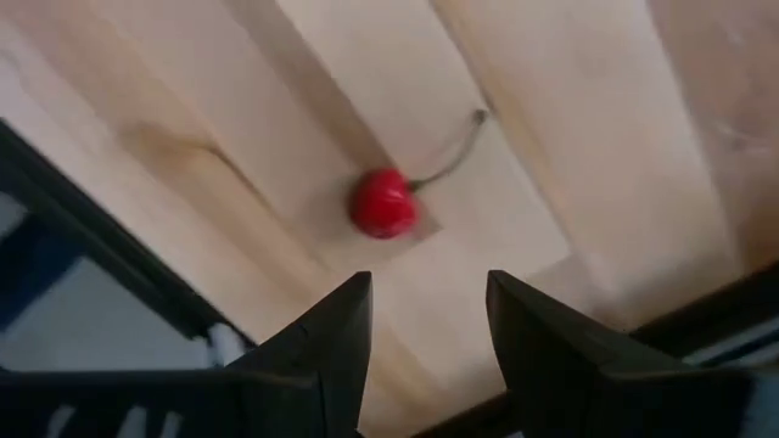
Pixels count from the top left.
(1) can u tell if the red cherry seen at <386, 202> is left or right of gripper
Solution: Left
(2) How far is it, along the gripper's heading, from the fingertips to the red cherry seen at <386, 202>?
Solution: 1.9 cm
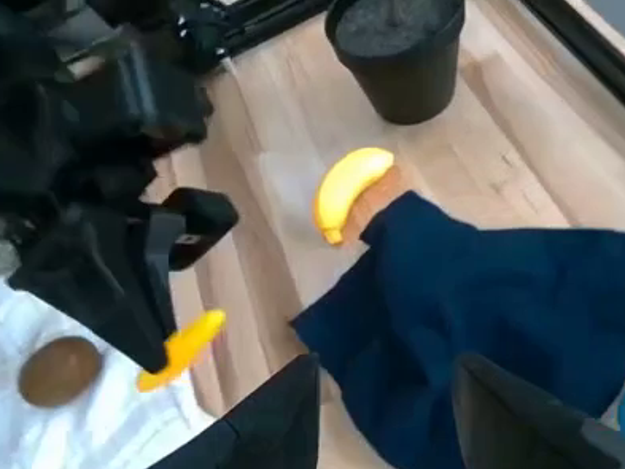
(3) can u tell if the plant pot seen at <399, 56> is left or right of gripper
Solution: Right
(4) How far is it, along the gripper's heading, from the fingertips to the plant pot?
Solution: 34.8 cm
